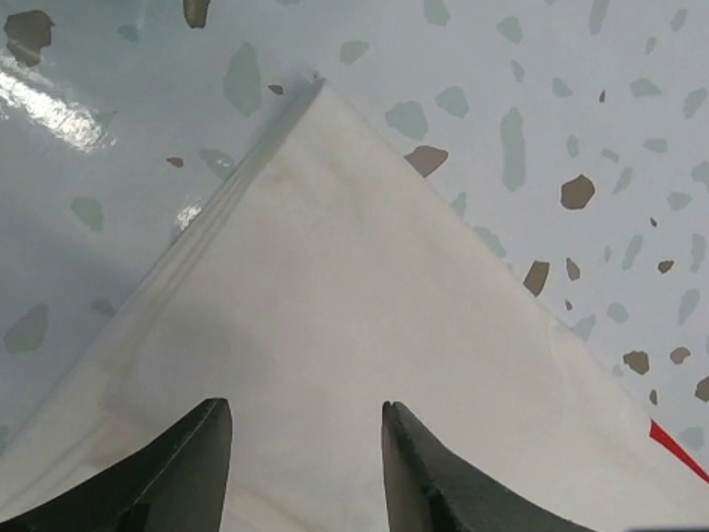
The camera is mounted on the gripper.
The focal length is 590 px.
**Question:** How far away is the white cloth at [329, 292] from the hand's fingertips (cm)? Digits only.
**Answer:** 7.4

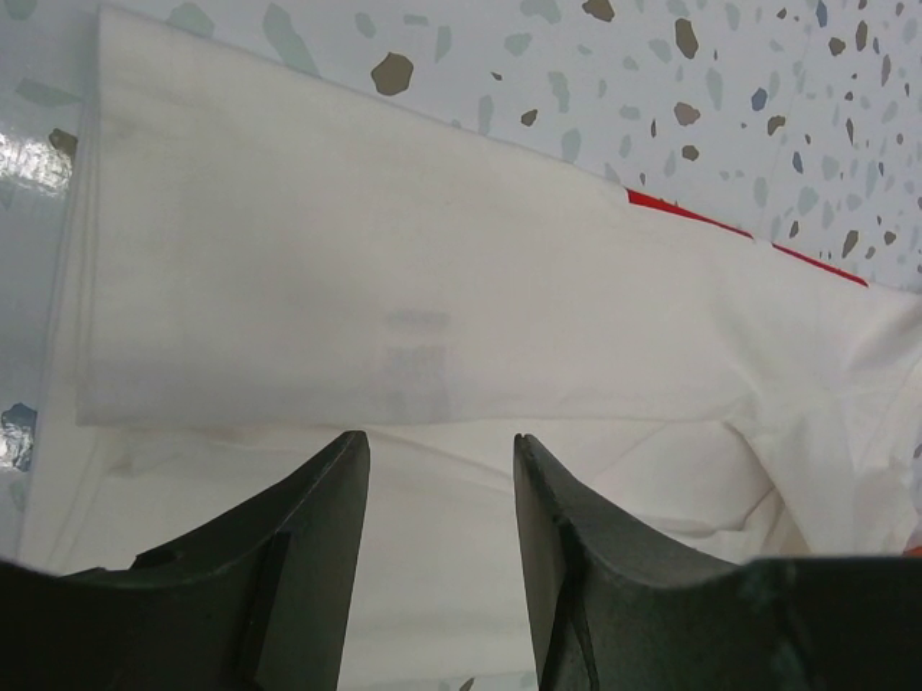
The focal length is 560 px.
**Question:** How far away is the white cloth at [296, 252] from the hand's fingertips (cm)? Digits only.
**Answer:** 10.6

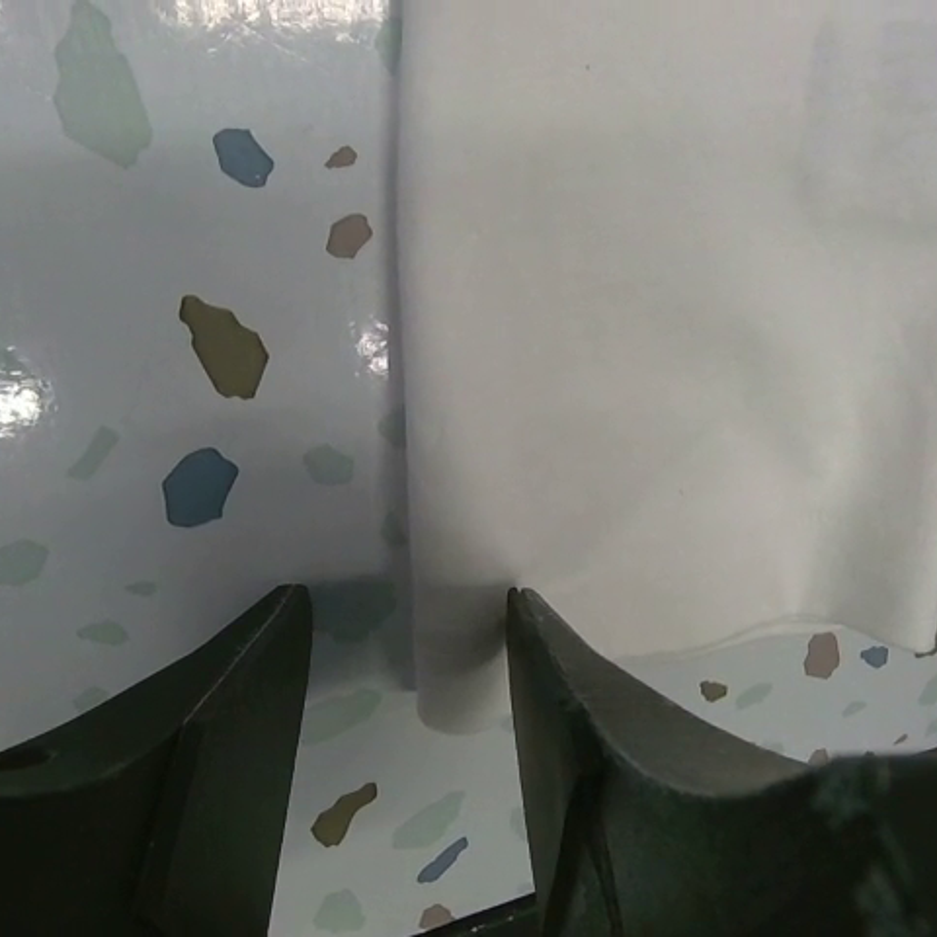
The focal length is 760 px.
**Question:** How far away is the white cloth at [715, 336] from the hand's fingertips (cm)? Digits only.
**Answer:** 8.4

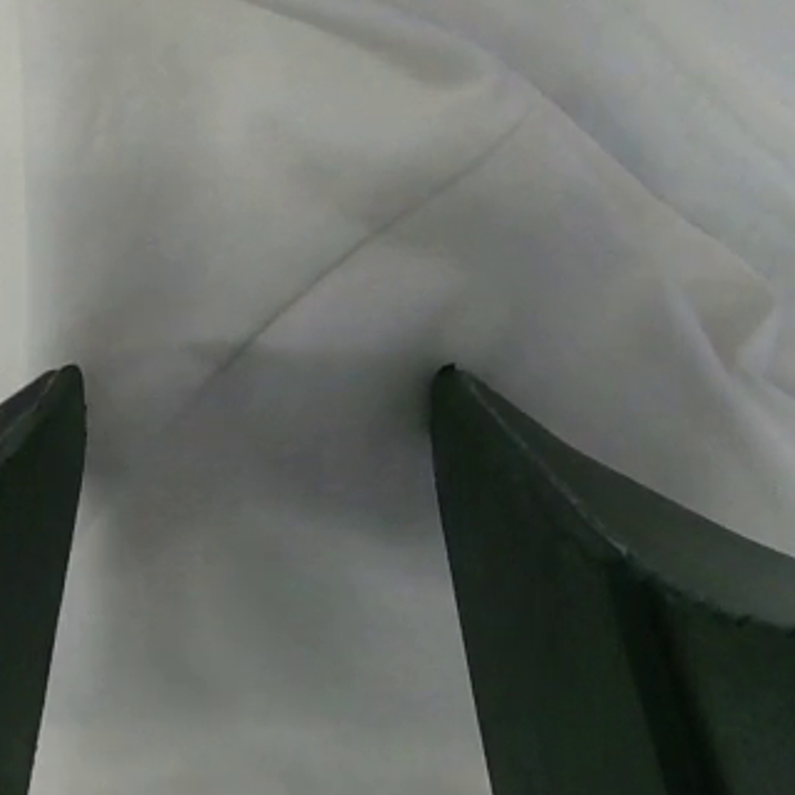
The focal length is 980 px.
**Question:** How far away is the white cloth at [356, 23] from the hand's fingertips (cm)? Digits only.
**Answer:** 5.6

